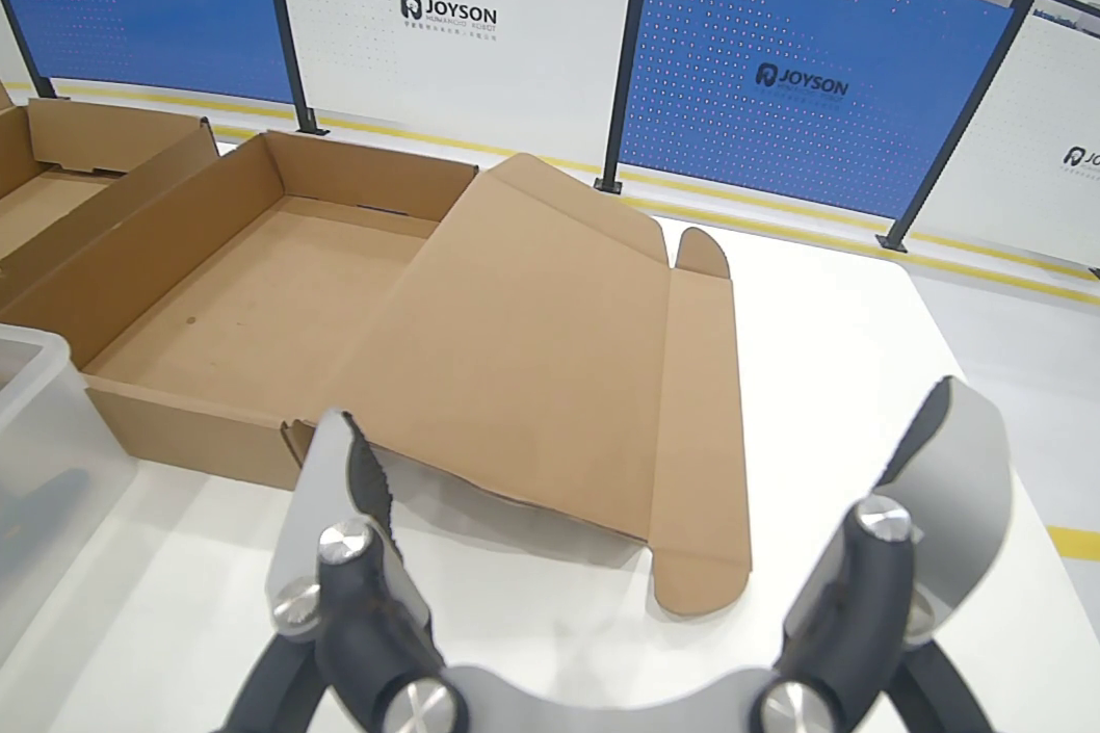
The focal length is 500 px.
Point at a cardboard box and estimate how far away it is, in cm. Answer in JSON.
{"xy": [511, 332], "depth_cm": 34.8}
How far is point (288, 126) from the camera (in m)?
2.302
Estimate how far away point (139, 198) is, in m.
0.395
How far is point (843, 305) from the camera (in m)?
0.521
